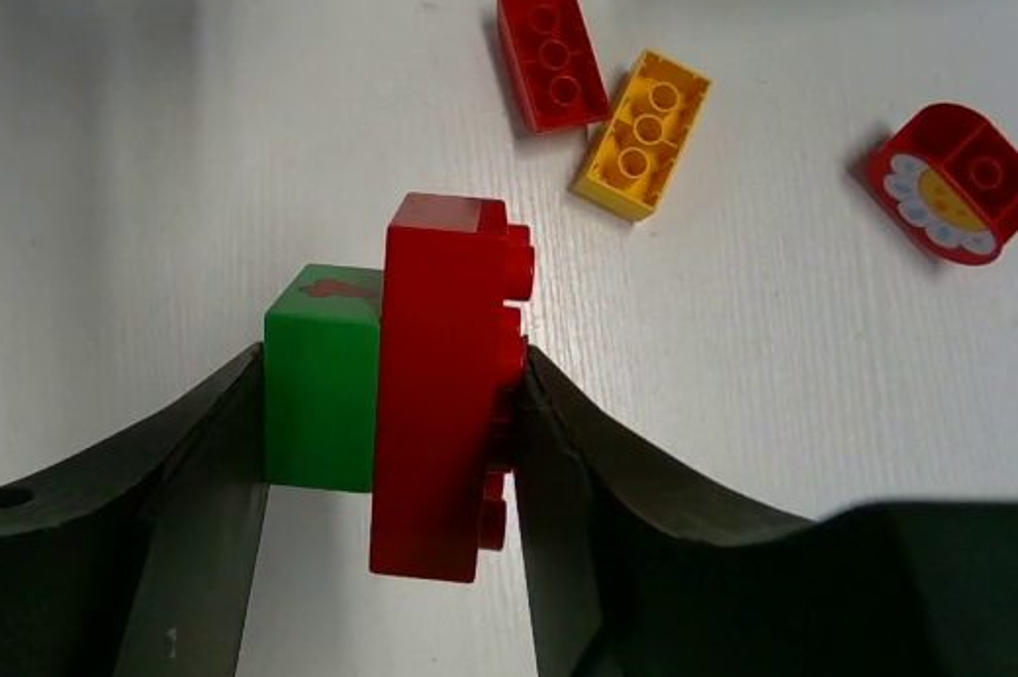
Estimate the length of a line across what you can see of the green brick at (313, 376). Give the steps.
Real size ≈ 1.9 cm
Edges: (264, 374), (377, 380)
Apparent size = √((377 - 264)² + (380 - 374)²) = 113 px
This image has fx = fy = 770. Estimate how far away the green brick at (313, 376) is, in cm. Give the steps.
Distance from the camera = focal length × real size / apparent size = 770 × 1.9 / 113 = 12.9 cm
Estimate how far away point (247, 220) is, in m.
0.315
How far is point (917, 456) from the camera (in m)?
0.322
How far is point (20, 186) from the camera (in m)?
0.309
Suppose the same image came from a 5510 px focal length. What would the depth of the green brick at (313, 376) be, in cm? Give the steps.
Distance from the camera = focal length × real size / apparent size = 5510 × 1.9 / 113 = 92.6 cm
